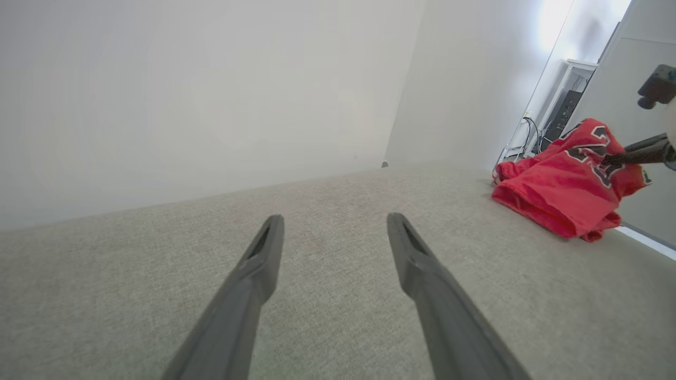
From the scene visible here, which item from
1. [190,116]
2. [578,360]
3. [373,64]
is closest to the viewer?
[578,360]

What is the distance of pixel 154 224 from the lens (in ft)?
0.688

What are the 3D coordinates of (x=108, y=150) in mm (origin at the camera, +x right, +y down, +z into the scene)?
(-275, -38, 304)

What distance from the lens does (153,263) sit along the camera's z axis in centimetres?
17.3

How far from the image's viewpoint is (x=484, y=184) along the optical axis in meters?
0.407

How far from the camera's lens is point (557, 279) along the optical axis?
0.230m

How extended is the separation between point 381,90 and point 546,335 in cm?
49.3

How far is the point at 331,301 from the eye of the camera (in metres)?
0.165

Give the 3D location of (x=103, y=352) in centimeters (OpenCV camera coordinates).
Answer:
(-11.3, 8.3, 11.9)

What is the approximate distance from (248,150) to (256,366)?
349 mm

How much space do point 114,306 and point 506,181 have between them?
41.5cm

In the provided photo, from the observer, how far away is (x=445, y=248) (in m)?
0.235

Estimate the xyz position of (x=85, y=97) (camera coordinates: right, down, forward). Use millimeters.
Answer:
(-271, -91, 269)

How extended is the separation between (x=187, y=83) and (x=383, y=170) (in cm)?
28.9

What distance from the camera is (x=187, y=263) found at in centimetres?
17.6

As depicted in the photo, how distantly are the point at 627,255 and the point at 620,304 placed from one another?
0.132 metres

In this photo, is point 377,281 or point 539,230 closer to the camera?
point 377,281

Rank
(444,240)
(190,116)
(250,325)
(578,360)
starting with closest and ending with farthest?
(250,325)
(578,360)
(444,240)
(190,116)

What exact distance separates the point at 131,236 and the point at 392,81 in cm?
53.3

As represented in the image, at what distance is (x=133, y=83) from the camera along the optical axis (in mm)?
293

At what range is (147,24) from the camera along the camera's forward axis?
0.272 metres

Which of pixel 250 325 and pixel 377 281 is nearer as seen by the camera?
pixel 250 325
